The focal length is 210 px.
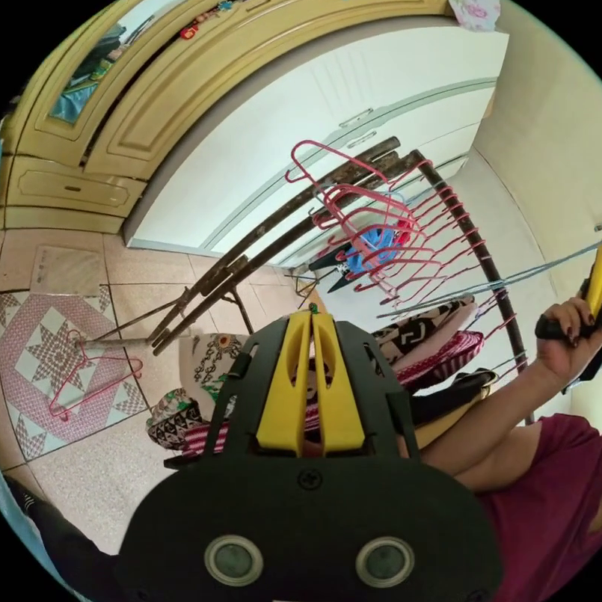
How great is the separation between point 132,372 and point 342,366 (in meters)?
1.321

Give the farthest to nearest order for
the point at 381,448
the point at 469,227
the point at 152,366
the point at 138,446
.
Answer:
1. the point at 152,366
2. the point at 138,446
3. the point at 469,227
4. the point at 381,448

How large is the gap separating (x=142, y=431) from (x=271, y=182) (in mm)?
1795

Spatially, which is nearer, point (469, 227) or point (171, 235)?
point (469, 227)

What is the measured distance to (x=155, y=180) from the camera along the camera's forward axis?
3.296ft

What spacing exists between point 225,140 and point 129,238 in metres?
0.935

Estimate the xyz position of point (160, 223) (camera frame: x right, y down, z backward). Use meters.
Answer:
(-0.994, -0.564, -1.262)

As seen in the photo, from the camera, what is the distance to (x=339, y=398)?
0.231 ft

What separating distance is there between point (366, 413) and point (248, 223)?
6.596ft

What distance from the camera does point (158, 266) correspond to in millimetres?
1455

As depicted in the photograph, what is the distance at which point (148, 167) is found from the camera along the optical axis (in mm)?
915

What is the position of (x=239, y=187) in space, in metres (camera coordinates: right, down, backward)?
(-0.437, -0.813, -1.360)

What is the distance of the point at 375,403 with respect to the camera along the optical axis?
0.067 metres

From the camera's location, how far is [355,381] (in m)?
0.076

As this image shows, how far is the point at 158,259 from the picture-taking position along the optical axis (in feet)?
4.862

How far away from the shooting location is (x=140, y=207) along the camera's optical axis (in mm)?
1089

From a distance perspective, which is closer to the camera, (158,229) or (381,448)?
(381,448)

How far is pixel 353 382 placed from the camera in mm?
76

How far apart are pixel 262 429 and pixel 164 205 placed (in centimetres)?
153.2

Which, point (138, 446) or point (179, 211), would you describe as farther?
point (179, 211)

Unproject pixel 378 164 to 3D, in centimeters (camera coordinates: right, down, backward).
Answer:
(23.5, -43.4, -56.4)

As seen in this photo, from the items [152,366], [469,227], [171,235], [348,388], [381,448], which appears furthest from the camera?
[171,235]

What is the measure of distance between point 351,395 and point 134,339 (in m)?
1.370
